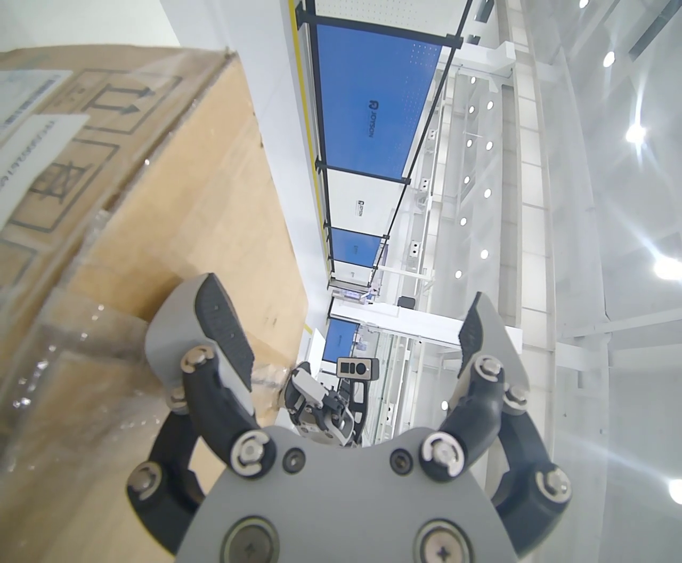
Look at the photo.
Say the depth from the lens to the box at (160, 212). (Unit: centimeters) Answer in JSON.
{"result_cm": 8.0}

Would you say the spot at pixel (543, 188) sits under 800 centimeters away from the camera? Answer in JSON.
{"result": true}

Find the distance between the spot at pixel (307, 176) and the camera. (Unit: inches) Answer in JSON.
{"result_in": 110.5}

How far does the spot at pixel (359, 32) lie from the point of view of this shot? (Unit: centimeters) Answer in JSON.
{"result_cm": 171.4}

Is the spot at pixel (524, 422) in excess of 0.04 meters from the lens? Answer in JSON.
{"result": true}

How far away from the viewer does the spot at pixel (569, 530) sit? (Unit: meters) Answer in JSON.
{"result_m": 3.660}

